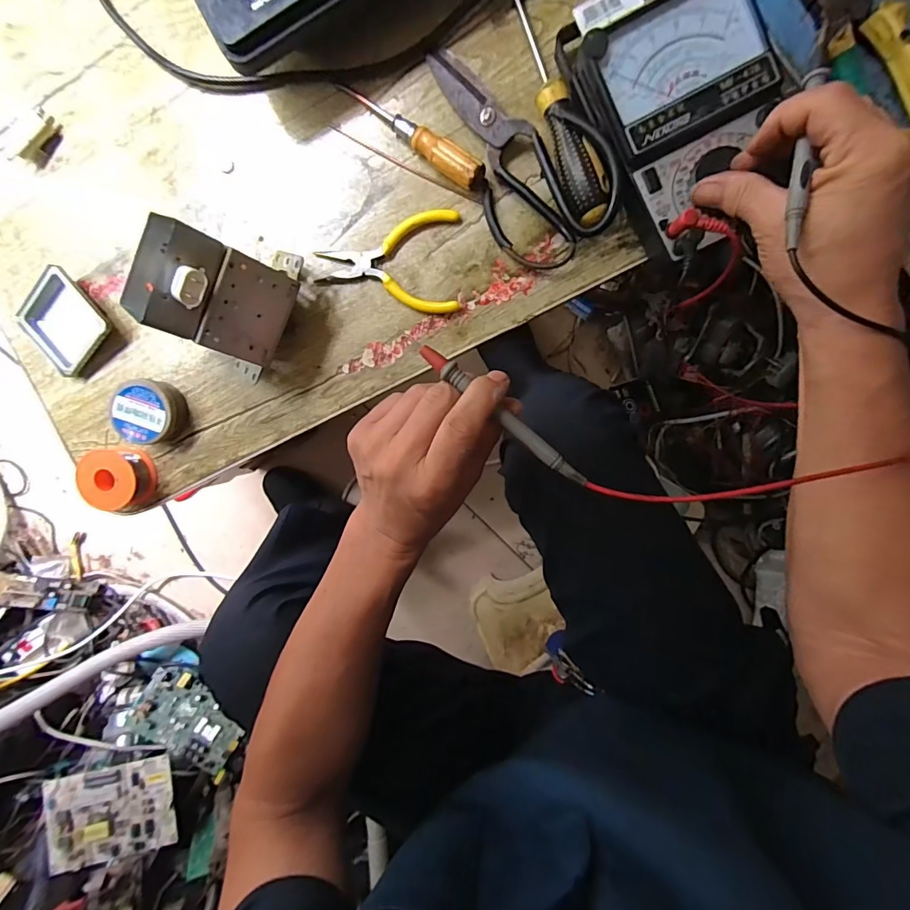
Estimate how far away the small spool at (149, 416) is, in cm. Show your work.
Edge pixels: (109, 413), (190, 414)
Real span across the view ≈ 7.0 cm
Apparent span = sqrt((190 - 109)^2 + (414 - 413)^2) = 81 px
Focal length ≈ 450 px
Depth = focal length * real span / apparent span = 450 * 7.0 / 81 = 38.9 cm
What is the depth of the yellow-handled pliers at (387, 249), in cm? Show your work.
Edge pixels: (316, 282), (460, 216)
Real span across the view ≈ 13.2 cm
Apparent span = sqrt((460 - 316)^2 + (282 - 216)^2) = 158 px
Depth = focal length * real span / apparent span = 450 * 13.2 / 158 = 37.6 cm
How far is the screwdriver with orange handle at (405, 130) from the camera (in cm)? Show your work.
Edge pixels: (344, 86), (475, 193)
Real span across the view ≈ 13.3 cm
Apparent span = sqrt((475 - 344)^2 + (193 - 86)^2) = 169 px
Depth = focal length * real span / apparent span = 450 * 13.3 / 169 = 35.4 cm
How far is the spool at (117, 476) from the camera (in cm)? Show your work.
Edge pixels: (75, 481), (158, 481)
Real span across the view ≈ 7.4 cm
Apparent span = 158 - 75 = 83 px
Depth = focal length * real span / apparent span = 450 * 7.4 / 83 = 40.1 cm
